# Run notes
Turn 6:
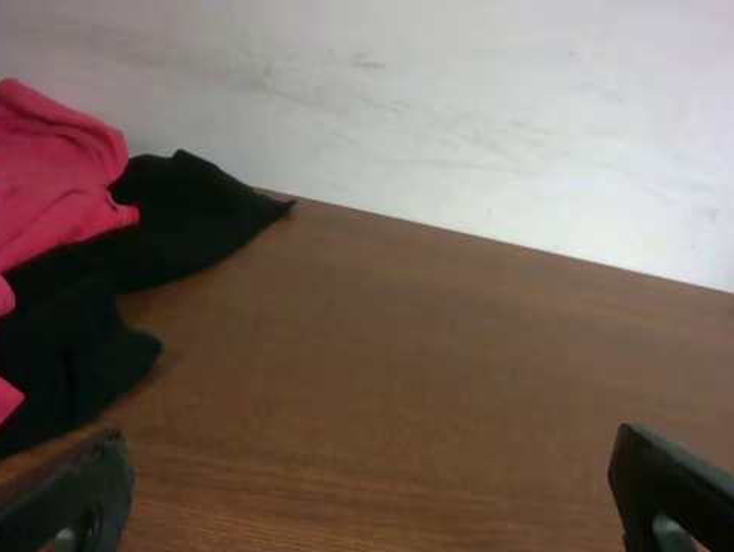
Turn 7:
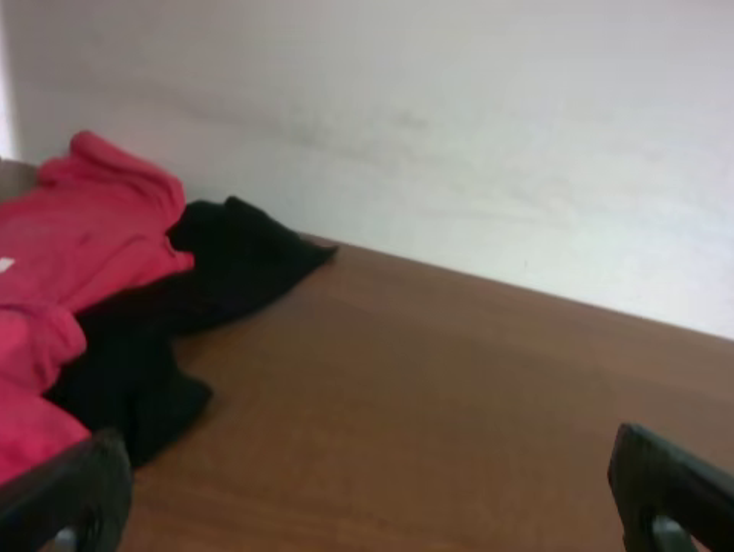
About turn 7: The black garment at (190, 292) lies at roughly 0.451 m from the camera.
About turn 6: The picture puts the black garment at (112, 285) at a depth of 0.369 m.
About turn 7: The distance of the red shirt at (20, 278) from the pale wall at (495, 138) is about 0.481 m.
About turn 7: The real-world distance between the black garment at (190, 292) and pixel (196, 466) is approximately 0.183 m.
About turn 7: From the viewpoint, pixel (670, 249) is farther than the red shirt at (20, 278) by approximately 0.216 m.
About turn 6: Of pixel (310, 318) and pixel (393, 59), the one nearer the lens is pixel (310, 318).
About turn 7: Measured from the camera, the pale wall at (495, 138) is 0.569 m away.
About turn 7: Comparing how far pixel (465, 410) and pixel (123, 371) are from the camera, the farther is pixel (465, 410).
